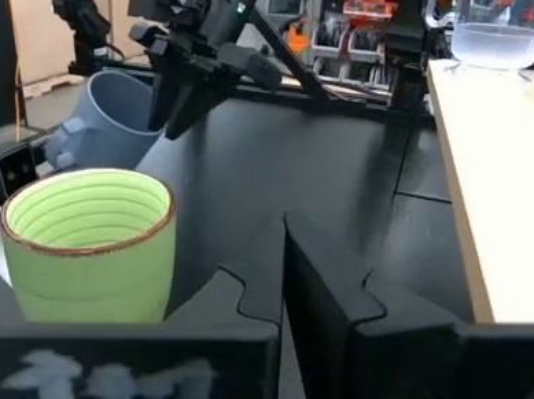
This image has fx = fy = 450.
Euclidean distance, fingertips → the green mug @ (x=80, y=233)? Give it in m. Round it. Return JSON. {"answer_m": 0.20}
